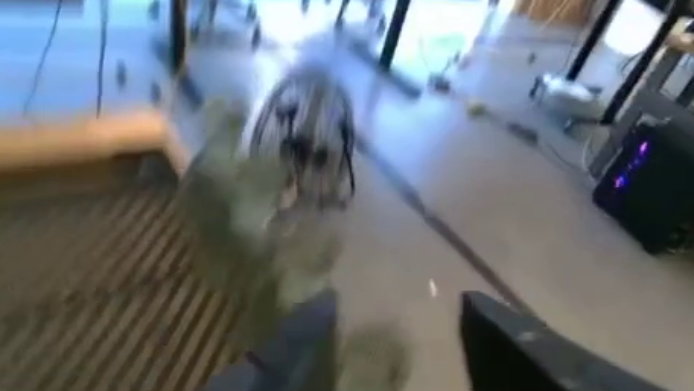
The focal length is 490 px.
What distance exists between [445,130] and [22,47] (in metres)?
2.149

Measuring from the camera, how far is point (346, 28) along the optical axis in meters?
3.664

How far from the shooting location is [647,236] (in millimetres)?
2383

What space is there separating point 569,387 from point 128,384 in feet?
1.427

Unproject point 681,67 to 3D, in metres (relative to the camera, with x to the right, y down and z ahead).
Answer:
(1.772, -0.677, 2.613)

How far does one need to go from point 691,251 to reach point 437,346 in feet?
5.489

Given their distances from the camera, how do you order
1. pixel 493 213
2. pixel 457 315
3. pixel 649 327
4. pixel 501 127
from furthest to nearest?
pixel 501 127
pixel 493 213
pixel 649 327
pixel 457 315

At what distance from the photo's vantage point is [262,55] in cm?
296.1

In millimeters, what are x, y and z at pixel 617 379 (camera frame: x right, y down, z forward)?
(36, 25, 64)

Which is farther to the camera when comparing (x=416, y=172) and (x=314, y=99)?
(x=416, y=172)

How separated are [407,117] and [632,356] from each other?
1.651 metres

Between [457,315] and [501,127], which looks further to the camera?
[501,127]

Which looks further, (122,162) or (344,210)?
(344,210)

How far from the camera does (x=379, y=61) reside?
3.350m

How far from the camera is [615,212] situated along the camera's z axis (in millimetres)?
2537

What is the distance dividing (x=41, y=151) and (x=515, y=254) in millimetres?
1835

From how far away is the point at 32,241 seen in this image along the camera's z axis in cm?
51.1

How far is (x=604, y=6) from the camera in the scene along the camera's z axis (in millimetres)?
3119

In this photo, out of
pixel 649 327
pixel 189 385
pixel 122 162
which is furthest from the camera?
pixel 649 327

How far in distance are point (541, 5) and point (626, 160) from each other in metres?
2.701

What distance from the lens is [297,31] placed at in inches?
133.86

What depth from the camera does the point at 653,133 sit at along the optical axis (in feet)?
7.728

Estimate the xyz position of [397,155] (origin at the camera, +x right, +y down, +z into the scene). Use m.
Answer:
(0.255, -0.194, 2.489)
